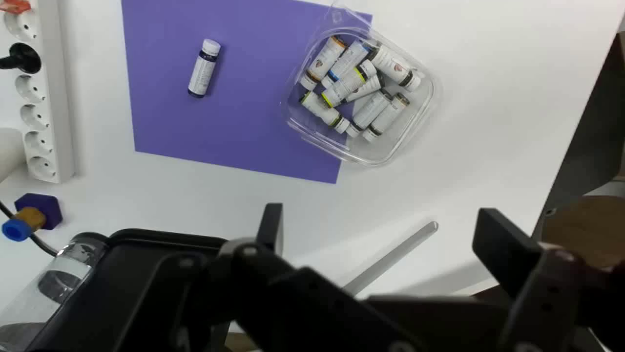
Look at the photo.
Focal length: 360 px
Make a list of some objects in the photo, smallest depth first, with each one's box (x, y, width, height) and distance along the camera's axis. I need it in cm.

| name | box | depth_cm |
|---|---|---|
| small labeled vial | [321, 40, 49, 48] | 46.3 |
| small labeled vial | [300, 36, 47, 54] | 46.3 |
| small labeled vial | [368, 44, 54, 48] | 46.6 |
| clear plastic container | [281, 3, 159, 163] | 47.1 |
| small labeled vial | [321, 60, 55, 48] | 47.8 |
| small labeled vial | [342, 72, 43, 31] | 48.1 |
| small labeled vial | [188, 39, 33, 59] | 48.5 |
| small labeled vial | [346, 89, 47, 48] | 49.7 |
| small labeled vial | [299, 91, 51, 42] | 49.7 |
| small labeled vial | [363, 93, 47, 49] | 50.0 |
| white power strip | [0, 0, 74, 183] | 50.8 |
| white cylinder | [0, 128, 25, 54] | 53.7 |
| purple paper sheet | [122, 0, 218, 183] | 54.9 |
| blue ring | [1, 219, 31, 23] | 58.9 |
| purple hexagonal block | [15, 193, 48, 37] | 62.8 |
| clear plastic container | [0, 233, 106, 119] | 74.6 |

